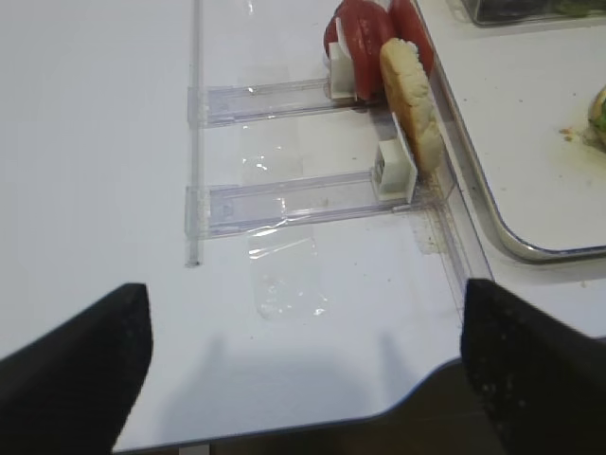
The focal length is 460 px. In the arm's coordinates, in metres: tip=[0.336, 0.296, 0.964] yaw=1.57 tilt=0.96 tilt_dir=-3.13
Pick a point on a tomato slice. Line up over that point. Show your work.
Tomato slice: pixel (407, 19)
Spot straight below the gripper: (310, 416)
Offset right in the image ≈ 0.075 m
Offset up in the image ≈ 0.249 m
Image right, in the arm's axes = (cos(yaw), sin(yaw)) = (cos(1.57), sin(1.57)) = (0.001, 1.000)
Image up, in the arm's axes = (-sin(yaw), cos(yaw)) = (-1.000, 0.001)
Move = offset right × image right + offset up × image up = 0.075 × (0.001, 1.000) + 0.249 × (-1.000, 0.001) = (-0.249, 0.075) m
Goal = tip + move = (0.336, 0.296) + (-0.249, 0.075) = (0.087, 0.371) m
Distance to move = √((-0.249)² + 0.075²) = 0.260 m
Already lined up (within 0.02 m)? 0.260 ≥ 0.02, so no
